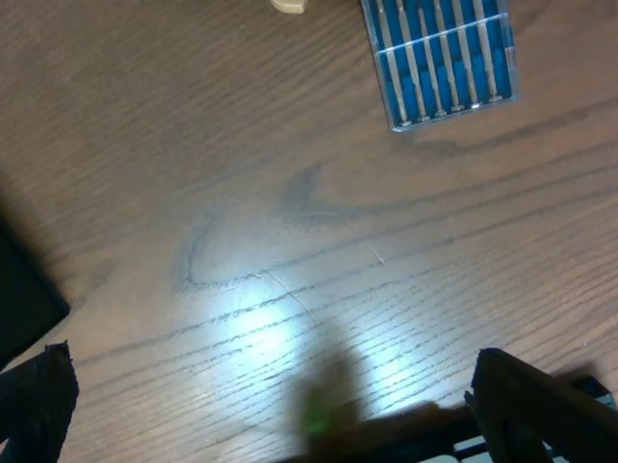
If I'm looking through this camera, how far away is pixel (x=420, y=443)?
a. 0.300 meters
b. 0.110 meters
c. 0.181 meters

a. 0.300 meters

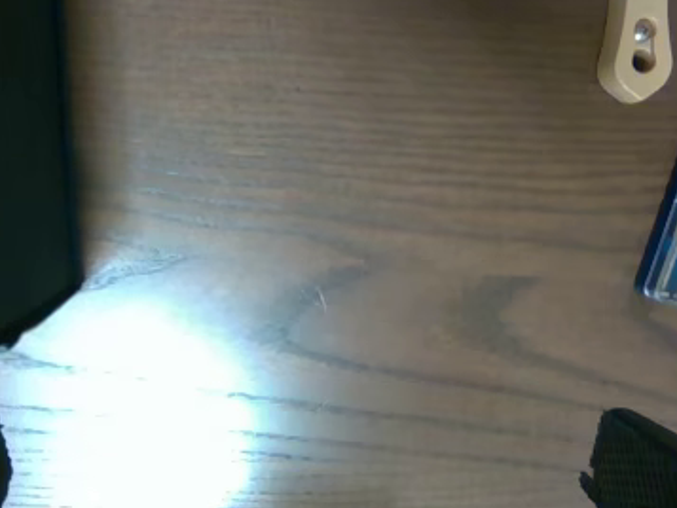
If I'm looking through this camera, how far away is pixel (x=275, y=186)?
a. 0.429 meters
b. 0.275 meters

b. 0.275 meters

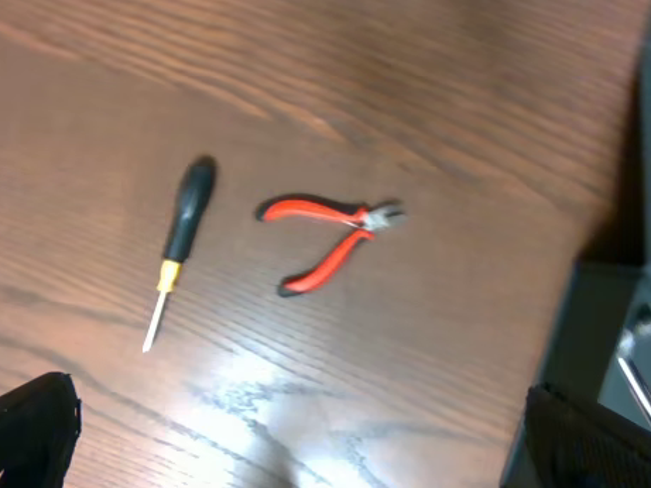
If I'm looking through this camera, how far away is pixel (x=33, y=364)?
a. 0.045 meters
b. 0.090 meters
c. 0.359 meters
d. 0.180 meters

c. 0.359 meters

